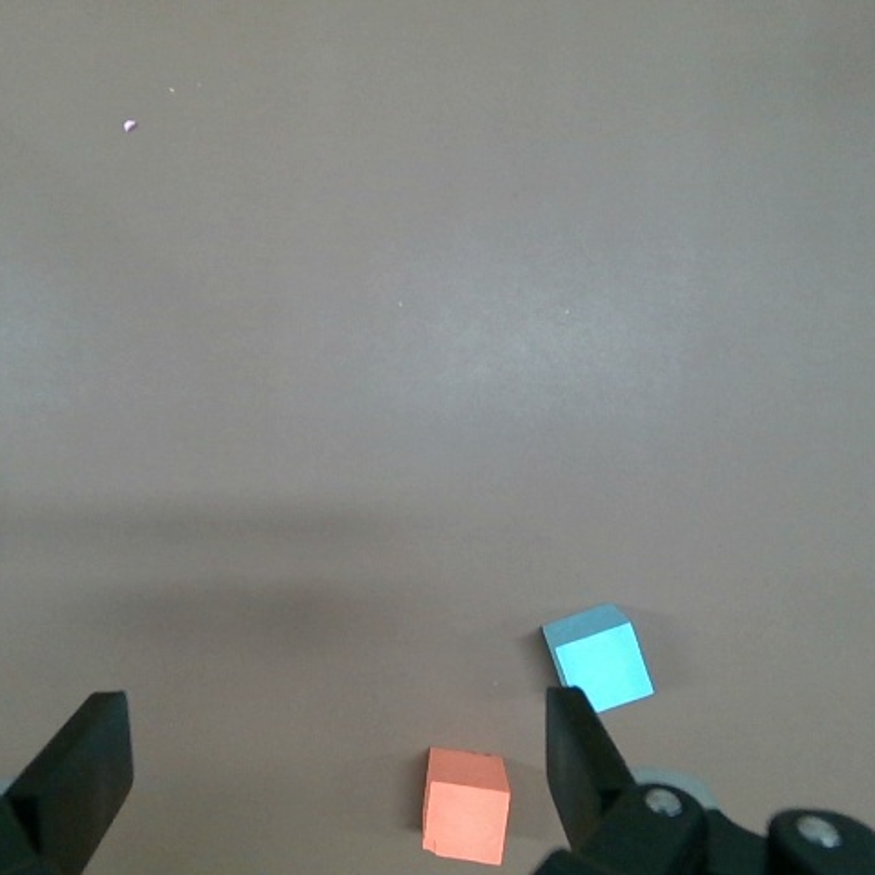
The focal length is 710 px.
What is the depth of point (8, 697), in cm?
61.1
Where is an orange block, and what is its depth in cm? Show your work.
Position in the image: (465, 793)
Edge pixels: (425, 801), (506, 811)
Size in the image = √((506 − 425)² + (811 − 801)²) = 82 px
Actual size ≈ 6.4 cm
Depth = focal length × actual size / size in the image = 710 × 6.4 / 82 = 55.4 cm
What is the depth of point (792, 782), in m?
0.59
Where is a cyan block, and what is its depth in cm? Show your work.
Position in the image: (595, 648)
Edge pixels: (582, 613), (614, 706)
Size in the image = √((614 − 582)² + (706 − 613)²) = 98 px
Actual size ≈ 7.4 cm
Depth = focal length × actual size / size in the image = 710 × 7.4 / 98 = 53.6 cm
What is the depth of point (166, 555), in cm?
60.0
